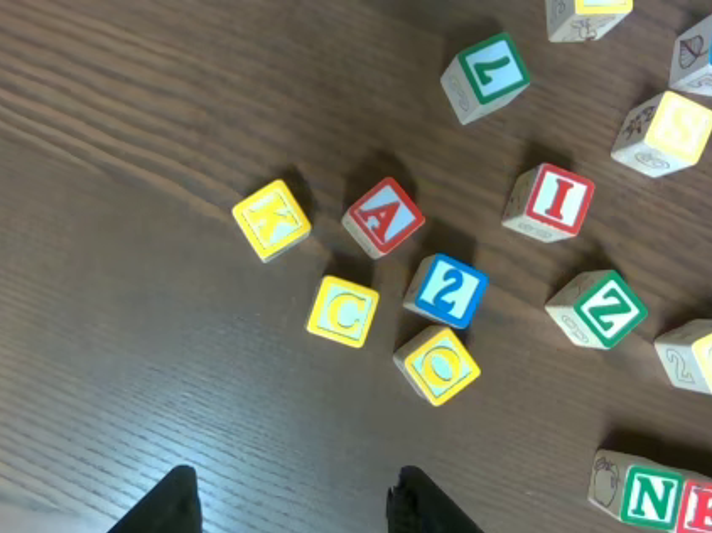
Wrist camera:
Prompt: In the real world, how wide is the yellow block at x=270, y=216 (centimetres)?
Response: Maybe 2.9 centimetres.

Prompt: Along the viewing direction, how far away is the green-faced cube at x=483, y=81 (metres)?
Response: Roughly 0.276 metres.

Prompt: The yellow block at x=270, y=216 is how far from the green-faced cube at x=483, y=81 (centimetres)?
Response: I'd say 12.8 centimetres.

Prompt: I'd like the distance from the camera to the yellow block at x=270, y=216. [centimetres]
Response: Around 27.3 centimetres.

